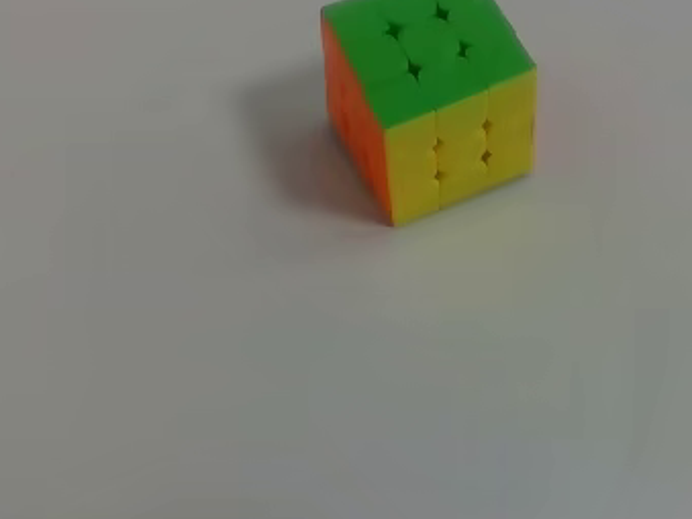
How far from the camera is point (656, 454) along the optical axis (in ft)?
1.24

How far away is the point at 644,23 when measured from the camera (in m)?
0.48

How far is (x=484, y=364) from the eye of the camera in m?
0.40

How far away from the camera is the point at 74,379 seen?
1.333 ft

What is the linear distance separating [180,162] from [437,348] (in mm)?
120

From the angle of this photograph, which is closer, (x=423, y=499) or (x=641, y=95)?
(x=423, y=499)

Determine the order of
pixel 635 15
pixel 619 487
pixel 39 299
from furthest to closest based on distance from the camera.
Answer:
1. pixel 635 15
2. pixel 39 299
3. pixel 619 487

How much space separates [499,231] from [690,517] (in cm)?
11.8

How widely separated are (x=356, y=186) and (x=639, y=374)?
0.396ft

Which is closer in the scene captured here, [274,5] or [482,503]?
[482,503]

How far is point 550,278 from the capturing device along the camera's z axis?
41.6cm

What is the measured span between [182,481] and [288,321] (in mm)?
63

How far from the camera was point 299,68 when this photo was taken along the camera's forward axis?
0.48 metres

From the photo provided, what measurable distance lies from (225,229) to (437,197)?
0.07 meters

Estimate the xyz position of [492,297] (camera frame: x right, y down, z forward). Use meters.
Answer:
(0.049, 0.013, 0.414)

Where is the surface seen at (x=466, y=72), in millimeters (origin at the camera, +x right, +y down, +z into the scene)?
(38, -59, 393)

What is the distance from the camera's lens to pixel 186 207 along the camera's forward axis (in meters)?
0.44

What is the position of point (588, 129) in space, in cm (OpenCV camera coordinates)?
(8.9, -4.8, 45.1)

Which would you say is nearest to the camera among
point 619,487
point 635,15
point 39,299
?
point 619,487

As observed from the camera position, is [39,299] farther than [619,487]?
Yes

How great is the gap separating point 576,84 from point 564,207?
0.189ft

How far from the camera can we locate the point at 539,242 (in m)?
0.42

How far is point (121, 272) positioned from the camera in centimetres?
42.8
